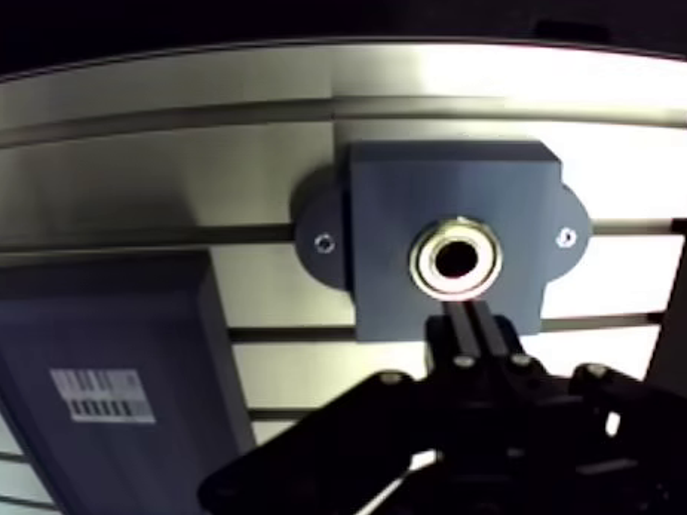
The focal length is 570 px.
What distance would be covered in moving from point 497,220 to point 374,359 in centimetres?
9.5

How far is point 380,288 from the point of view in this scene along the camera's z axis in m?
0.209

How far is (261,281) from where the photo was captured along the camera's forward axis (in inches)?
9.39

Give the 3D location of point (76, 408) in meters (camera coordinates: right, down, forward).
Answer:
(-0.141, 0.079, 0.269)

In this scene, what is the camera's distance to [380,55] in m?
0.193

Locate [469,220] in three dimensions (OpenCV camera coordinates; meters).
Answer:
(0.044, -0.013, 0.196)

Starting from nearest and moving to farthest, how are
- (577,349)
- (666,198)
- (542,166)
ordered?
(542,166)
(666,198)
(577,349)

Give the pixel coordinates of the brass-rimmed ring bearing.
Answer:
(425, 260)

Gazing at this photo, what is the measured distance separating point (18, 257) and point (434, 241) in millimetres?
186

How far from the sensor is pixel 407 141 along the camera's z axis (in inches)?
8.02

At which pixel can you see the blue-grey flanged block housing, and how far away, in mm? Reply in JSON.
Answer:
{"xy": [392, 189], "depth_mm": 192}

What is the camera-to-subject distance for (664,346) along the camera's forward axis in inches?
57.28

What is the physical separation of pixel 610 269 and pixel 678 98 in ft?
0.268

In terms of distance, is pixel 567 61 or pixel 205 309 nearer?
pixel 567 61

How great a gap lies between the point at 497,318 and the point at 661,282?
0.415 ft

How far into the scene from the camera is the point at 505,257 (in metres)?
0.203

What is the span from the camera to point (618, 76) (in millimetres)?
194

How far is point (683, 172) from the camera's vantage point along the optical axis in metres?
0.211

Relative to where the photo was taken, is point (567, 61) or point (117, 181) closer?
point (567, 61)
